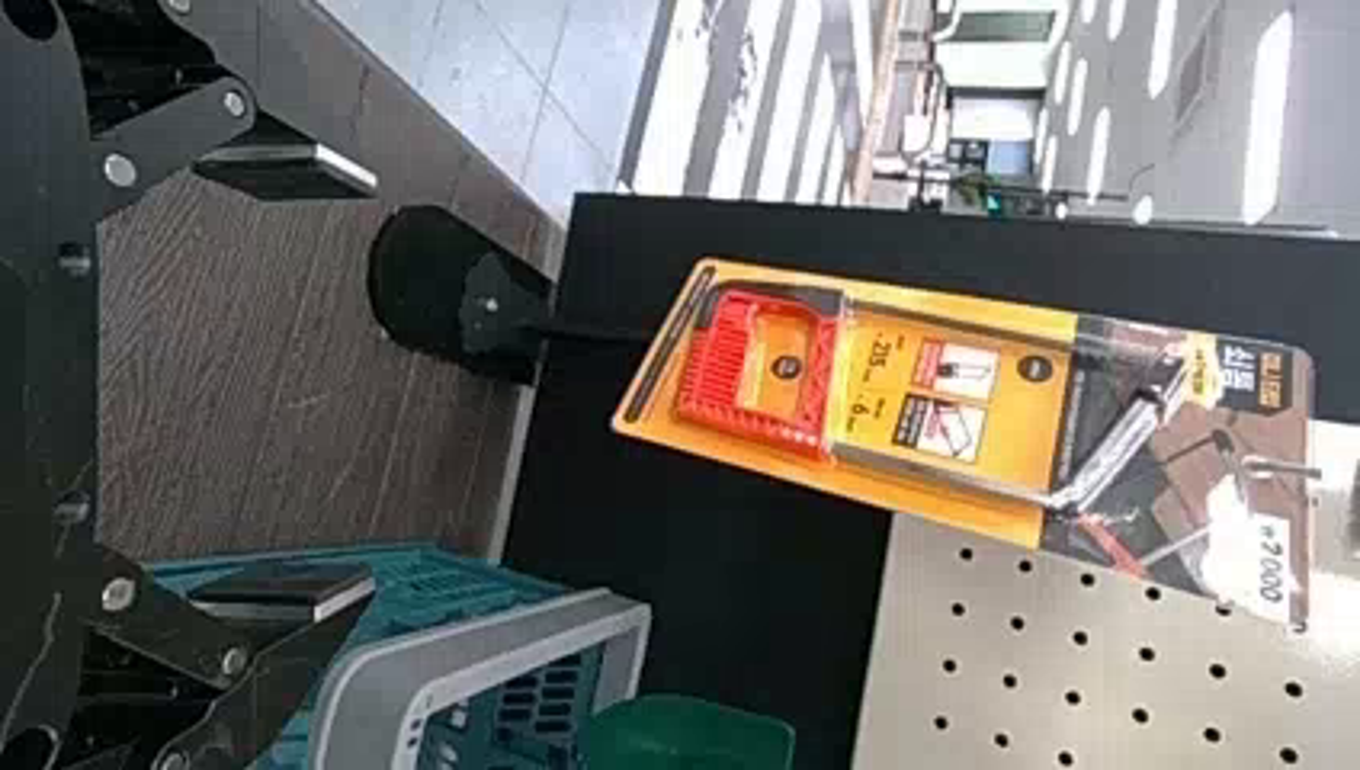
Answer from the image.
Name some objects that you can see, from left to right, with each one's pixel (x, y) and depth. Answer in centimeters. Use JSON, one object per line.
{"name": "teal plastic basket", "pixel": [527, 723], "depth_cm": 36.8}
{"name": "white pegboard", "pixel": [986, 652], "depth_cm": 36.0}
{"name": "orange packaged hacksaw", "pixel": [1015, 421], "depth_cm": 29.6}

